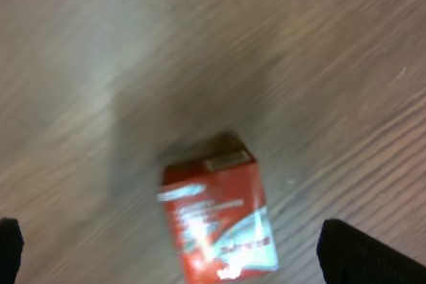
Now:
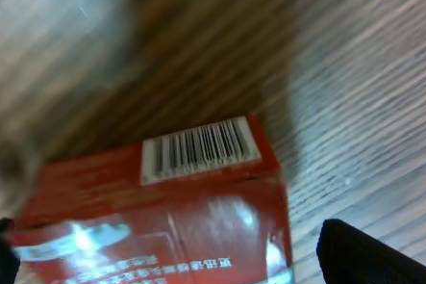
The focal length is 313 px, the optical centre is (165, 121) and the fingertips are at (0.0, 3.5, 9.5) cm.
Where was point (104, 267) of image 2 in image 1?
[194, 204]
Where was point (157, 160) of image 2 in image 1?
[211, 164]
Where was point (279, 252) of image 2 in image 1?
[259, 197]
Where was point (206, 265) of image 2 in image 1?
[233, 203]
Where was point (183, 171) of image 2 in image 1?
[221, 165]
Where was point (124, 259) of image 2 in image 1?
[202, 201]
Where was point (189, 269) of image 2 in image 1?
[227, 206]
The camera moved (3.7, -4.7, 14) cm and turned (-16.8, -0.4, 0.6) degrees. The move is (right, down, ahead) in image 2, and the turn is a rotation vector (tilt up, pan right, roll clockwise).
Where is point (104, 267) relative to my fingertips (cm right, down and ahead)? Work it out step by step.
Same point in image 1: (194, 204)
Lens distortion: small
Without the rotation = (194, 204) rotated by (16.8, 0.4, -0.6) degrees = (196, 110)
Disparity in y = 110 - 267 = -157 px
Pixels from centre = 110 - 121 = -11 px
Depth = (focal length * move down - pixels from centre * move ahead) / disparity = (313 * (-4.7) - (-11) * 14) / (-157) = (-1471.1 - (-154)) / (-157) = -1317.1 / (-157) = 8.4 cm
Right of the camera = (x - centre x) * depth / focal length = (104 - 165) * 8.4 / 313 = -1.6 cm
Down from the camera = (y - centre y) * depth / focal length = (267 - 121) * 8.4 / 313 = 3.9 cm
From the fingertips = (right, down, depth) - fingertips = (-1.6, 3.9, 8.4) - (0.0, 3.5, 9.5) = (-1.6, 0.4, -1.1) cm
Between the fingers? yes
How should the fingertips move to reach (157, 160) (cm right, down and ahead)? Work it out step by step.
Same point in image 1: (211, 164)
Lens distortion: small
Without the rotation = (211, 164) rotated by (16.8, 0.4, -0.6) degrees = (213, 71)
Disparity in y = 71 - 160 = -89 px
Pixels from centre = 71 - 121 = -50 px
Depth = (focal length * move down - pixels from centre * move ahead) / disparity = (313 * (-4.7) - (-50) * 14) / (-89) = (-1471.1 - (-700)) / (-89) = -771.1 / (-89) = 8.7 cm
Right of the camera = (x - centre x) * depth / focal length = (157 - 165) * 8.7 / 313 = -0.2 cm
Down from the camera = (y - centre y) * depth / focal length = (160 - 121) * 8.7 / 313 = 1.1 cm
From the fingertips = (right, down, depth) - fingertips = (-0.2, 1.1, 8.7) - (0.0, 3.5, 9.5) = (-0.2, -2.4, -0.8) cm
Between the fingers? no
